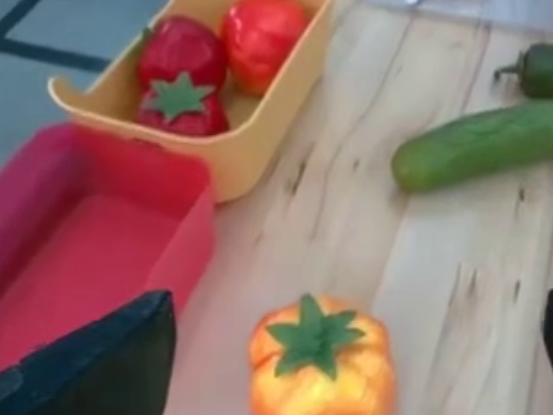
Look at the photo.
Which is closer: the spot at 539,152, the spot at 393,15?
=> The spot at 539,152.
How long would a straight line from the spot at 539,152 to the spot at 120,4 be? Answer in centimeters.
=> ~196.2 cm.
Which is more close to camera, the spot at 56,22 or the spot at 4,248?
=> The spot at 4,248.
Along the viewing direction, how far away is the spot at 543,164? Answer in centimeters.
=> ~40.5 cm.
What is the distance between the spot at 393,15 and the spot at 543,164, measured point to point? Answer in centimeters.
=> ~21.0 cm.
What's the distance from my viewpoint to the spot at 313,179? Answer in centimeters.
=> ~41.5 cm.
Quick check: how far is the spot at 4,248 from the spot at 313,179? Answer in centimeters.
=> ~20.7 cm.
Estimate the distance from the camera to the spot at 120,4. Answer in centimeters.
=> ~207.8 cm.
